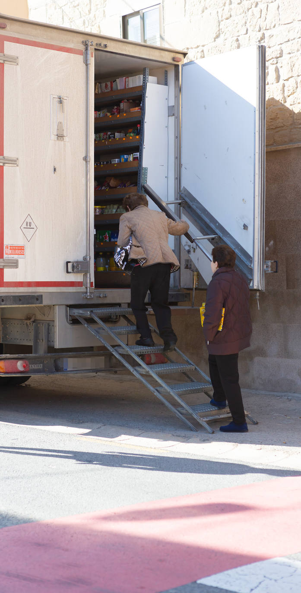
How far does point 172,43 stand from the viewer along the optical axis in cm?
2181

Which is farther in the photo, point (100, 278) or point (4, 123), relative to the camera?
point (100, 278)

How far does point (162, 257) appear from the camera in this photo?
1562 cm

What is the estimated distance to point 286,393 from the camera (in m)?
18.1

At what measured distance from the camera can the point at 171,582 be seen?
6.84 m

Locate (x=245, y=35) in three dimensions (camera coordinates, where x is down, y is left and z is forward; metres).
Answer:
(-3.43, -1.24, 19.52)

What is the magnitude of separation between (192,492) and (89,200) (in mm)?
6512

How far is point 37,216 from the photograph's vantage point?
1517 centimetres

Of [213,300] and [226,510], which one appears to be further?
[213,300]

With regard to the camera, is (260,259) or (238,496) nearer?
(238,496)

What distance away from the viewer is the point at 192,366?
1537cm

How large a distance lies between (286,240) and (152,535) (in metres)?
10.3

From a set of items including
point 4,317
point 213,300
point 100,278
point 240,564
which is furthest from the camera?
point 100,278

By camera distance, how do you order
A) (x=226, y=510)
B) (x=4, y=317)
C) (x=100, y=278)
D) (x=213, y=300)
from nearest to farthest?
(x=226, y=510) → (x=213, y=300) → (x=4, y=317) → (x=100, y=278)

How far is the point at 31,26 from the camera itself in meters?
15.0

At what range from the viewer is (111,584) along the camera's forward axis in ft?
22.3

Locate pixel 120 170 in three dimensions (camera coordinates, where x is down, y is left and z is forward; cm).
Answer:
(-162, 38, 1912)

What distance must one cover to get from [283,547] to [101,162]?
1295cm

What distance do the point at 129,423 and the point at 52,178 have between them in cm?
265

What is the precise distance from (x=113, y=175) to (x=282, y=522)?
11652 mm

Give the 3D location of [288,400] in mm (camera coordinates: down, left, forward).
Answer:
(1224, -1629, 17562)

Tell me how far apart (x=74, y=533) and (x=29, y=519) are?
59cm

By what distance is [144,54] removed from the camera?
674 inches
